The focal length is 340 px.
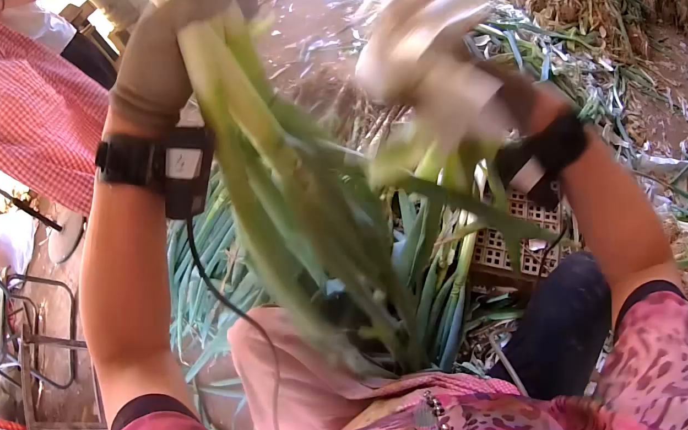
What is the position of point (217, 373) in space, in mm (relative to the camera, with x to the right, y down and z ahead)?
(-428, 542, 1012)

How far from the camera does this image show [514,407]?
248 mm

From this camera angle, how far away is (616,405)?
15.4 cm

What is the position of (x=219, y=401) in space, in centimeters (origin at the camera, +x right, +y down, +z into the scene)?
(-42.1, 64.0, 98.3)

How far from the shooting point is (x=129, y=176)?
0.683 feet

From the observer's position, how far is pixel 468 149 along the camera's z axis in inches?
13.06

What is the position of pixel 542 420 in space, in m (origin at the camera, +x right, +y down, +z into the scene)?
(0.175, 0.170, 0.214)

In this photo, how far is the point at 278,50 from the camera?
1.912 meters

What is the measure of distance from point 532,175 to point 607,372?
182 millimetres

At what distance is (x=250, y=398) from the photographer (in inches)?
20.07

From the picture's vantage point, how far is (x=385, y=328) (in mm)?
486

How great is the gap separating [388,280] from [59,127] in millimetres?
908

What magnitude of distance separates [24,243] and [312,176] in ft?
9.088

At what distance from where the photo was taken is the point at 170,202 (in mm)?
228

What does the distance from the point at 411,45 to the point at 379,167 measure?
118 millimetres

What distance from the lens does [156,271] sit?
22.9cm
